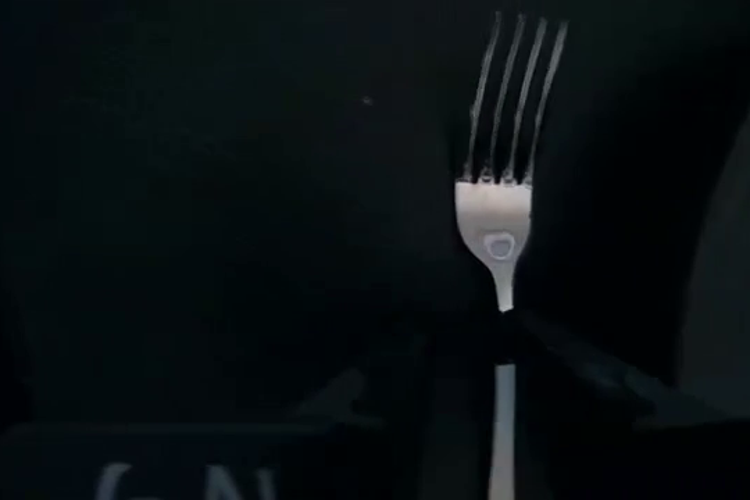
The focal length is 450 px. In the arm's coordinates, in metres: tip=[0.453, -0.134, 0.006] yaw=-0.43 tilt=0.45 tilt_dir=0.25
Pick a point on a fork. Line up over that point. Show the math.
Fork: at (504, 221)
Spot straight below the gripper: (473, 328)
Error right in the image: about 0.007 m
Error up in the image: about 0.028 m
Image right, in the arm's axes = (cos(yaw), sin(yaw)) = (cos(-0.43), sin(-0.43)) = (0.909, -0.417)
Image up, in the arm's axes = (-sin(yaw), cos(yaw)) = (0.417, 0.909)
Move = error right * image right + error up * image up = 0.007 * (0.909, -0.417) + 0.028 * (0.417, 0.909) = (0.018, 0.023) m
Goal = tip + move = (0.453, -0.134) + (0.018, 0.023) = (0.471, -0.111) m
Distance to move = sqrt(0.018^2 + 0.023^2) = 0.029 m
Lined up before moving (within 0.02 m)? 0.029 >= 0.02, so no
